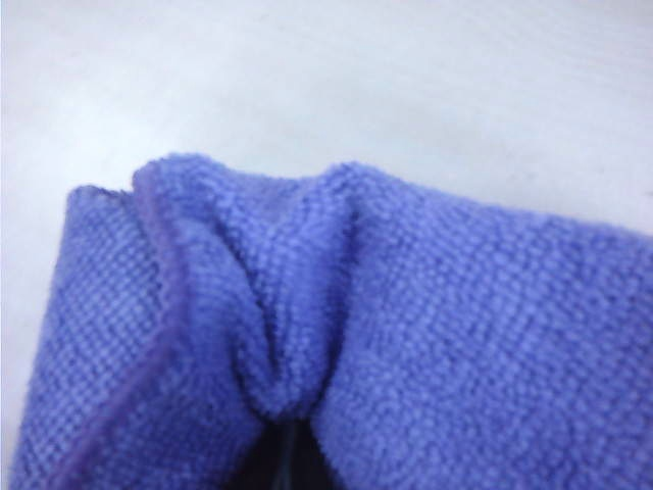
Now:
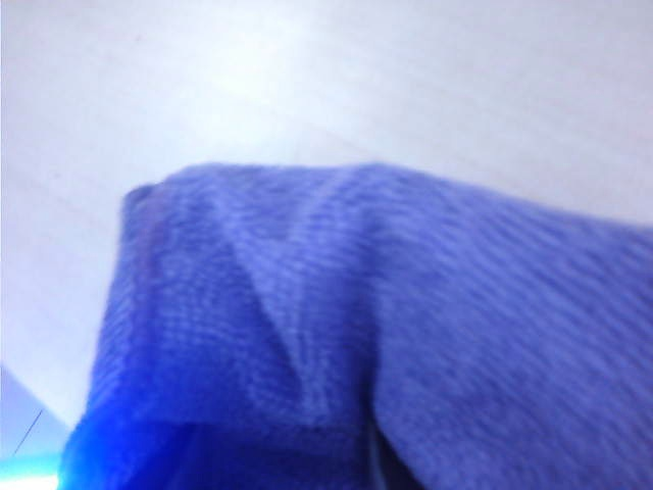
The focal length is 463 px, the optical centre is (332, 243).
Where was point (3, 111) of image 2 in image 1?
out of view
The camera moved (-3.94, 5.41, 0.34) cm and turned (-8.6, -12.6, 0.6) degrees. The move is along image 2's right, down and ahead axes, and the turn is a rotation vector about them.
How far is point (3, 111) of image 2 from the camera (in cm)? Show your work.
Same point in image 1: out of view, so can't triangulate
Depth ≈ 15.3 cm
